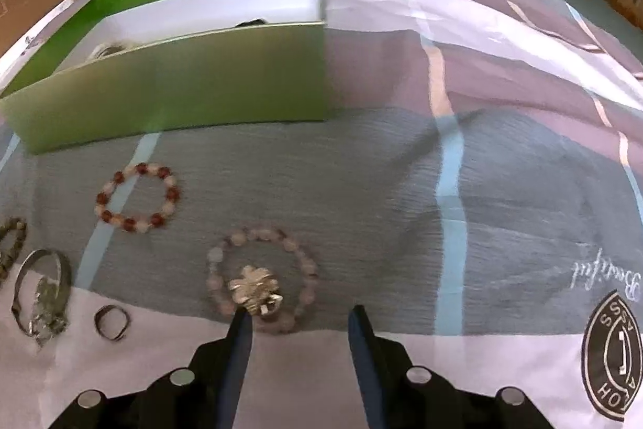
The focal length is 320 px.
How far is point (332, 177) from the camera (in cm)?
18.0
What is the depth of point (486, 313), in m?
0.137
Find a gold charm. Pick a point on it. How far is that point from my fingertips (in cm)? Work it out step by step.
Where the fingertips would meet: pixel (304, 323), depth ≈ 12.9 cm
Gold charm: pixel (255, 291), depth ≈ 14.9 cm
Forward = object depth - fingertip depth = 14.9 - 12.9 = 2.0 cm
Right of the fingertips ≈ -2.3 cm
Down from the fingertips ≈ -1.0 cm
Distance = sqrt(forward^2 + right^2 + down^2) = sqrt(2.0^2 + (-2.3)^2 + (-1.0)^2) = 3.2 cm
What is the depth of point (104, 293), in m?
0.155
